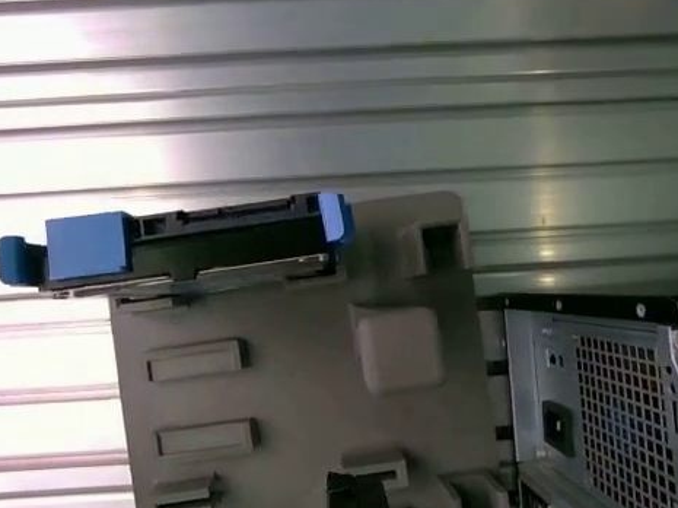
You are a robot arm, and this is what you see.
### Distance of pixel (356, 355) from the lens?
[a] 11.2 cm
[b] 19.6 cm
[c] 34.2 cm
[c]

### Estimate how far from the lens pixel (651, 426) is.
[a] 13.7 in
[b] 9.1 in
[b]

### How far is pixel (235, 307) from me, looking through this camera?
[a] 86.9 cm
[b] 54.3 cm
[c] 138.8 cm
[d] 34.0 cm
[d]

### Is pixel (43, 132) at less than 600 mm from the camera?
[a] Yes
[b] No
[a]

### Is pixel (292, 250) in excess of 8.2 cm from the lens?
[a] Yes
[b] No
[a]

